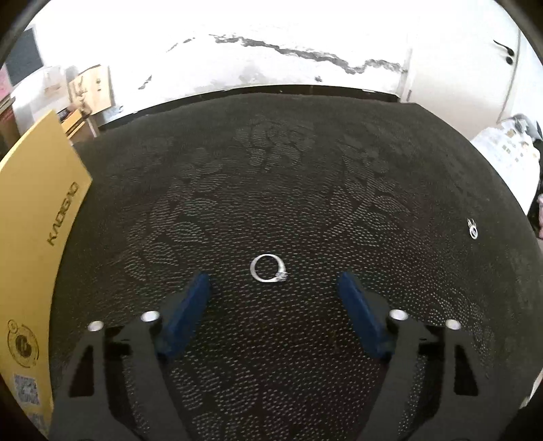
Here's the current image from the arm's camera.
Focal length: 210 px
Question: Can you estimate how far the surface at column 356, row 365 is from the surface at column 327, row 279? No need to be exact.
Answer: 6 cm

Question: Which is farther from the spot the photo was taken from, the surface at column 248, row 136 or the surface at column 414, row 325?
Answer: the surface at column 248, row 136

Question: How far from the camera would you say the surface at column 356, row 365 is? No need to be exact.
Answer: 9 cm

Question: Pick the farther one: the surface at column 374, row 333 or the surface at column 327, row 279.
Answer: the surface at column 327, row 279

Question: In the actual world, the surface at column 248, row 136 is how far from the surface at column 374, row 333? No need to be exact.
Answer: 21 cm

Question: Depth of the surface at column 384, row 284 from the viewer? No need to be exact.
Answer: 12 cm

Question: How far away from the viewer does the surface at column 151, row 278 sit? No need to be exact.
Answer: 12 cm

